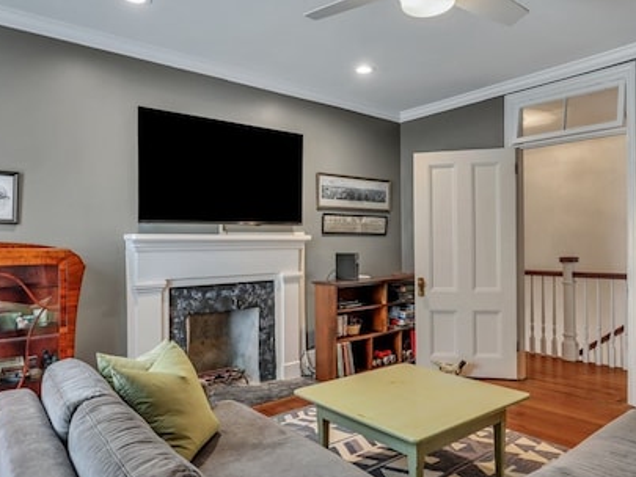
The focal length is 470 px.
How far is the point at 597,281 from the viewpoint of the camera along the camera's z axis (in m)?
4.68

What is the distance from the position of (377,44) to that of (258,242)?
1.76 m

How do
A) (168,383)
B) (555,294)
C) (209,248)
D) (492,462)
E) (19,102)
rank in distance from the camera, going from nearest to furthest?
(168,383)
(492,462)
(19,102)
(209,248)
(555,294)

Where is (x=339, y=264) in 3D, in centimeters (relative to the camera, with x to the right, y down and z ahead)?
(21, 24, 434)

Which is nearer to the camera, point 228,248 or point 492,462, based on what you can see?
point 492,462

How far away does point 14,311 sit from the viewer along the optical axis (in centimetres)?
273

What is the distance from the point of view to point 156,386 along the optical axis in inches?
68.6

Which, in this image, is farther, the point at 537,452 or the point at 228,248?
the point at 228,248

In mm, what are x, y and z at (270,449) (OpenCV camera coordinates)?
(-178, 814, 1787)

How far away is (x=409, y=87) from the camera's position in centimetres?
429

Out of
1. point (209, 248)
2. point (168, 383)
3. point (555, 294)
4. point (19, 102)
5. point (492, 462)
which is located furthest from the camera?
point (555, 294)

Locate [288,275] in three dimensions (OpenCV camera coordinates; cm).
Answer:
(-25, 32, 409)

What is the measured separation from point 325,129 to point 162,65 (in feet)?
5.18

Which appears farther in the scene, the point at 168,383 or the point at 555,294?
the point at 555,294

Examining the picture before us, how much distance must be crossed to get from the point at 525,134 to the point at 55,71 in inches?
143

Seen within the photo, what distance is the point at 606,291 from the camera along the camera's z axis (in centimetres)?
462

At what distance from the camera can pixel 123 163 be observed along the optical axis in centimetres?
339

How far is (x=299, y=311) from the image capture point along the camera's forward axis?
13.7 feet

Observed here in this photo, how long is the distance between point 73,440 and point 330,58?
123 inches

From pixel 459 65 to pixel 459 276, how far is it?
5.89ft

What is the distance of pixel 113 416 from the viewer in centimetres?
129

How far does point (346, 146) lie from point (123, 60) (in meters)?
2.12

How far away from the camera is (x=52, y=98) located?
10.3 ft
